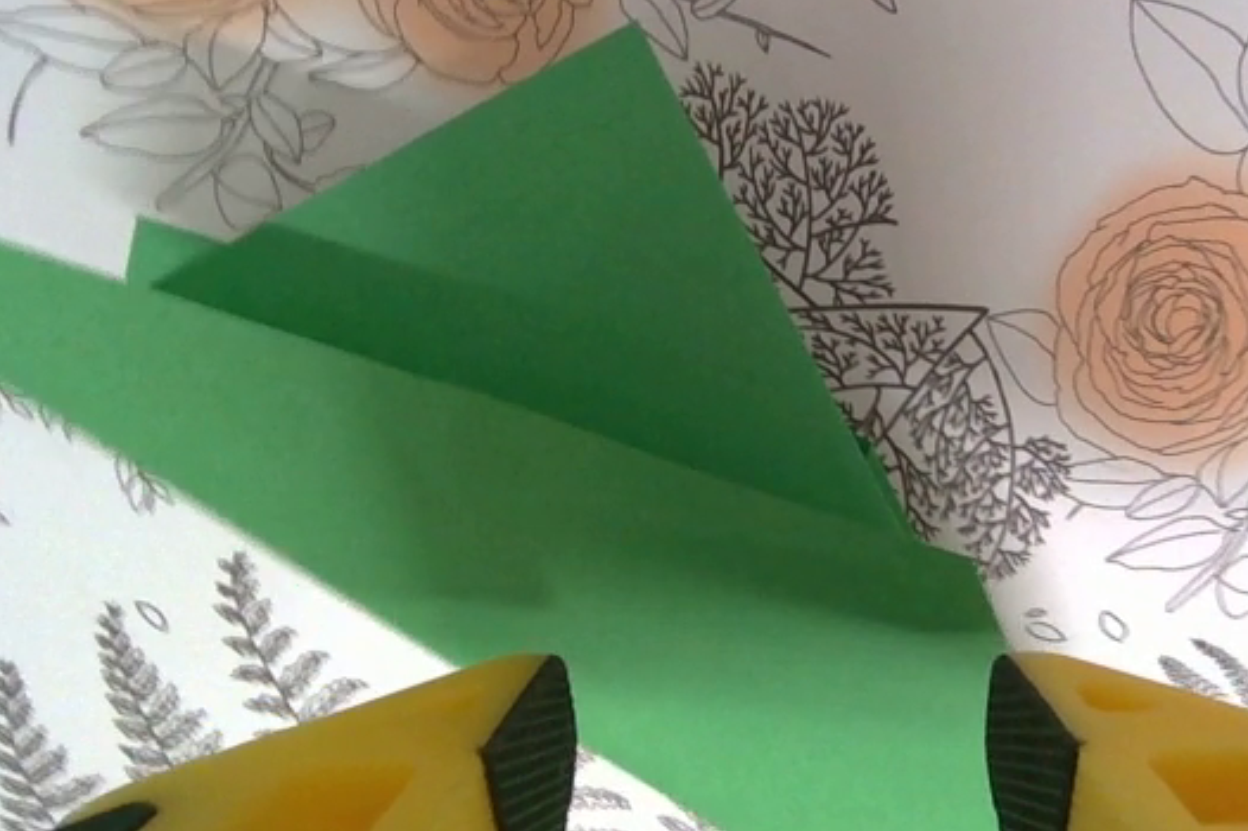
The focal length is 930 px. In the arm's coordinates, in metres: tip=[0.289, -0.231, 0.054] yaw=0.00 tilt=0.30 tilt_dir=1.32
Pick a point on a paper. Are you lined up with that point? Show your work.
Paper: pixel (591, 383)
Where the gripper would land: (757, 559)
Error right in the image: about -0.022 m
Error up in the image: about 0.026 m
Image right, in the arm's axes = (cos(yaw), sin(yaw)) = (cos(0.00), sin(0.00)) = (1.000, 0.000)
Image up, in the arm's axes = (-sin(yaw), cos(yaw)) = (0.000, 1.000)
Move = error right * image right + error up * image up = -0.022 * (1.000, 0.000) + 0.026 * (0.000, 1.000) = (-0.022, 0.026) m
Goal = tip + move = (0.289, -0.231) + (-0.022, 0.026) = (0.267, -0.205) m
Distance to move = sqrt((-0.022)^2 + 0.026^2) = 0.034 m
Lined up (within 0.02 m)? 0.034 >= 0.02, so no
